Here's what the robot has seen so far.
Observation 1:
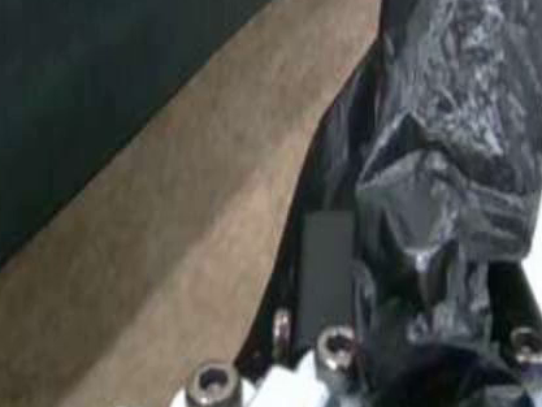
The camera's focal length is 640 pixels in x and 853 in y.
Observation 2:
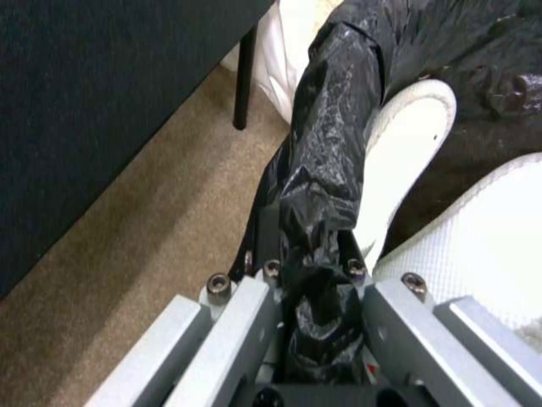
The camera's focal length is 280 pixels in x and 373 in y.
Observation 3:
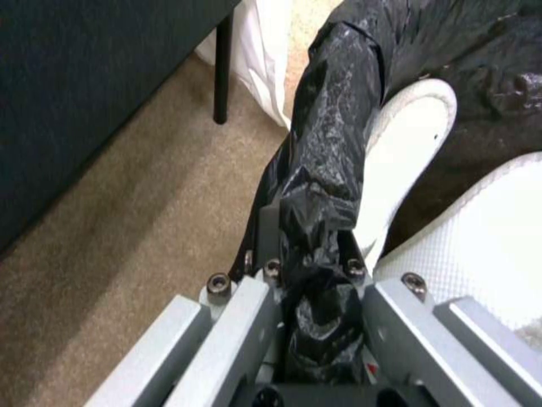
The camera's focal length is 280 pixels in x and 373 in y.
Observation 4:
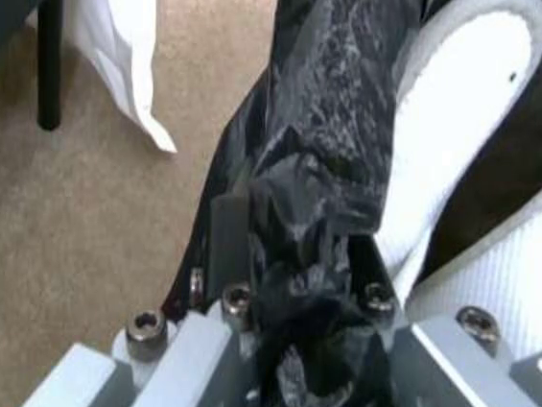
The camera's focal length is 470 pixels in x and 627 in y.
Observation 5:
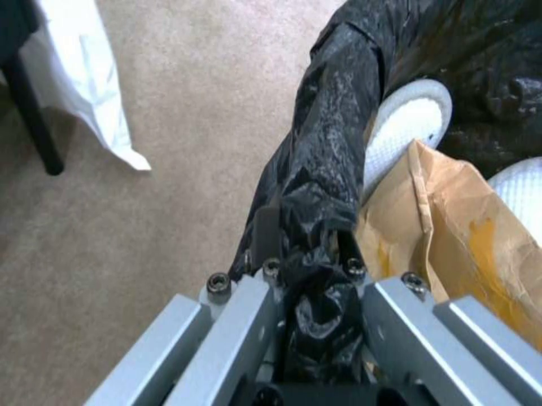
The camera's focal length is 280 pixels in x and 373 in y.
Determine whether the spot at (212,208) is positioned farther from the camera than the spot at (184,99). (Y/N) N
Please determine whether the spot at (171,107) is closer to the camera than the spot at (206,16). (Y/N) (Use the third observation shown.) N
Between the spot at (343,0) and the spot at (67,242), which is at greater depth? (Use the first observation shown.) The spot at (343,0) is farther.
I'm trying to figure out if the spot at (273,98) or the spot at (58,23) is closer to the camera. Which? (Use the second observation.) The nearer one is the spot at (58,23).
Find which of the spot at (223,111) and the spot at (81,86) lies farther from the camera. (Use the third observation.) It would be the spot at (223,111).
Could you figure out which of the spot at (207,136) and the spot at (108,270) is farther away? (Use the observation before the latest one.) The spot at (207,136) is the more distant one.
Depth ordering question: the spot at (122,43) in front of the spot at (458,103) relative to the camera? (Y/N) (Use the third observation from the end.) N
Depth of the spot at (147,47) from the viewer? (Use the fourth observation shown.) Roughly 50 centimetres.
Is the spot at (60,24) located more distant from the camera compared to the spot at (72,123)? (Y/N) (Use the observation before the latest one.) N
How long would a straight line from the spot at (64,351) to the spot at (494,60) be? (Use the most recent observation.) Best guess: 50 centimetres.
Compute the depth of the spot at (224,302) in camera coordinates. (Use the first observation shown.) Maybe 50 centimetres.
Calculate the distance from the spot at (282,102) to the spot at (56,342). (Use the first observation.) 25 centimetres or so.
